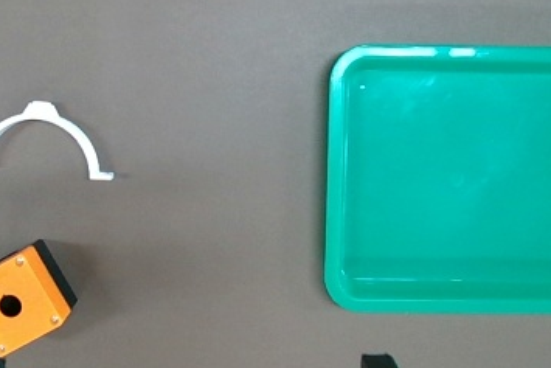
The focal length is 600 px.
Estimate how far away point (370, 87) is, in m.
0.604
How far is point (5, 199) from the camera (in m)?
0.613
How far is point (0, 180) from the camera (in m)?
0.612
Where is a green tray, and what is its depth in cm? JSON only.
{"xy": [497, 173], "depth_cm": 61.0}
